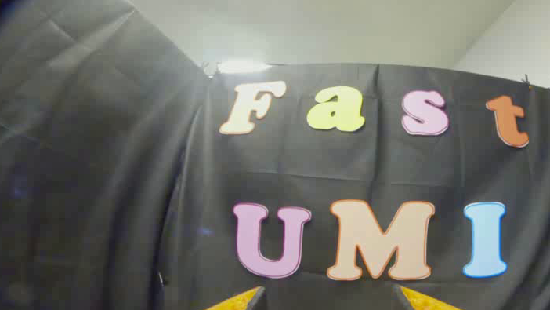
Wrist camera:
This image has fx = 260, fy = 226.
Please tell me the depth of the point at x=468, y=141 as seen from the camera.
roughly 0.811 metres

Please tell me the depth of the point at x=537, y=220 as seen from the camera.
roughly 0.554 metres

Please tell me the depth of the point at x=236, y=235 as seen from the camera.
roughly 0.990 metres

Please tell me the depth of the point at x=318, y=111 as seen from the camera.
roughly 1.119 metres

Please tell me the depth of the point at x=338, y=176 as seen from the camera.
roughly 0.946 metres

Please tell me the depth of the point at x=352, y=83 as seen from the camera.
roughly 1.140 metres

